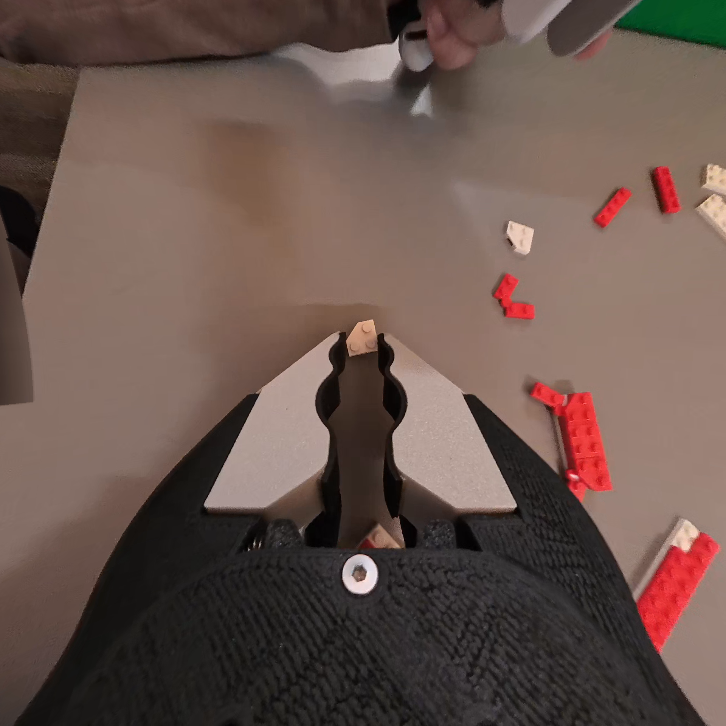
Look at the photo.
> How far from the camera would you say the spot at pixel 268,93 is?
186 millimetres
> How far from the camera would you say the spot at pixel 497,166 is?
192 millimetres
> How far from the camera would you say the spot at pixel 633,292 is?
184 millimetres
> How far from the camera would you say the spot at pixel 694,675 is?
144 millimetres
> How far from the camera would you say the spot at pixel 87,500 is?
134 millimetres
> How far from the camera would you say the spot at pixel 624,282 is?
184 millimetres
